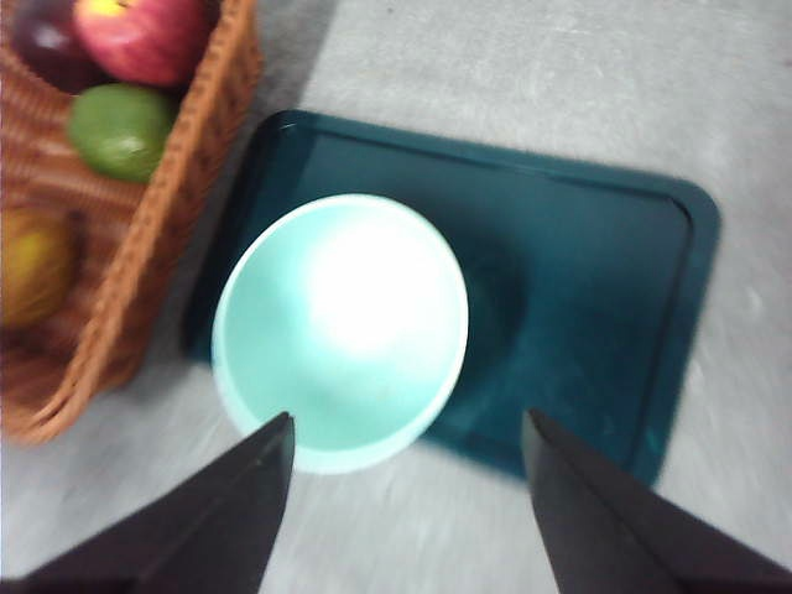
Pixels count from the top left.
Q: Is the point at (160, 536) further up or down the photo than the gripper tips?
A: The point at (160, 536) is further down in the photo.
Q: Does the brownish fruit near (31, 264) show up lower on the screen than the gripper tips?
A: No.
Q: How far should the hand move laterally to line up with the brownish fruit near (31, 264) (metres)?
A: Roughly 0.21 m to the left.
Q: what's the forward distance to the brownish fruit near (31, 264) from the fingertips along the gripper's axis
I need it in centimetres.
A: It's 19 cm.
